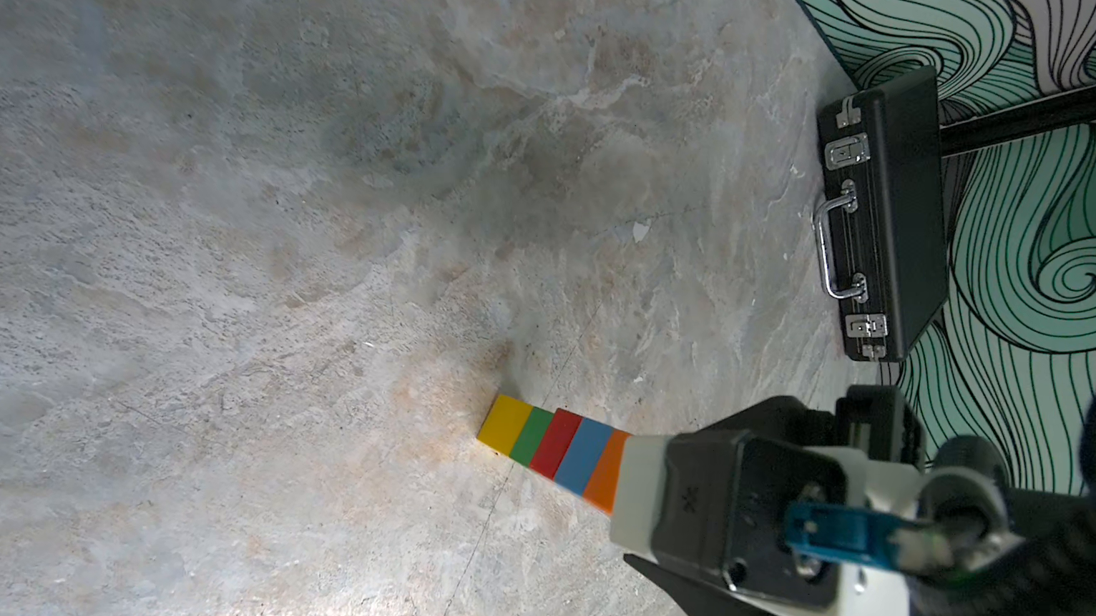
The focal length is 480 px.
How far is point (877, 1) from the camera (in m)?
0.544
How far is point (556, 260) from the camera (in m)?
0.341
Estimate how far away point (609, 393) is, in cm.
37.9
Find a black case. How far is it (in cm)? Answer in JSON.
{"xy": [877, 130], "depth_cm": 52.0}
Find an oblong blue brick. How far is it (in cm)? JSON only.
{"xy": [591, 440], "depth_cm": 21.6}
